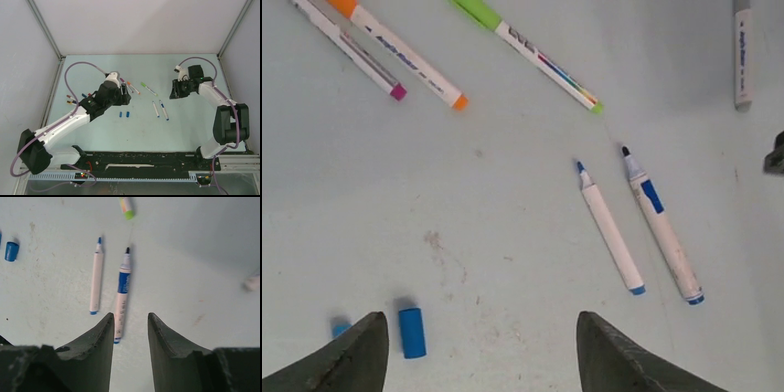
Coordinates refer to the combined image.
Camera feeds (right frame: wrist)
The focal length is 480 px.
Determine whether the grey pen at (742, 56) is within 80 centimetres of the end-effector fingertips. Yes.
